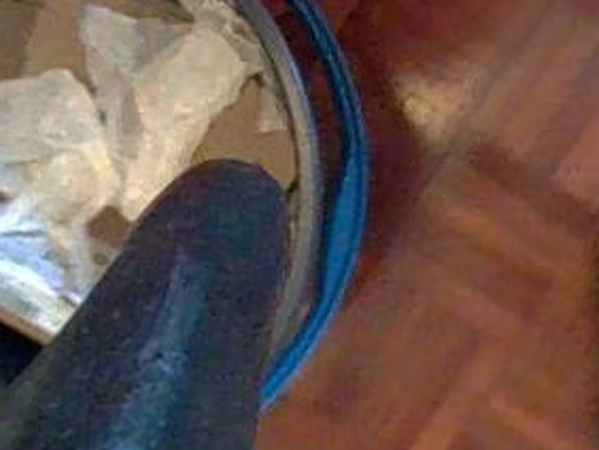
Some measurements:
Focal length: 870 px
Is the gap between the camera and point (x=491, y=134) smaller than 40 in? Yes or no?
Yes.
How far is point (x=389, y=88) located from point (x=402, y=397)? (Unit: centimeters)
23.7 cm.
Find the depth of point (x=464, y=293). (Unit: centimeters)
64.5 cm.
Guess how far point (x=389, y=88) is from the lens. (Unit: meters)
0.644 m.
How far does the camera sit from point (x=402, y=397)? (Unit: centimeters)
66.2 cm.
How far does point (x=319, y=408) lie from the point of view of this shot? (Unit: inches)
26.7 in.
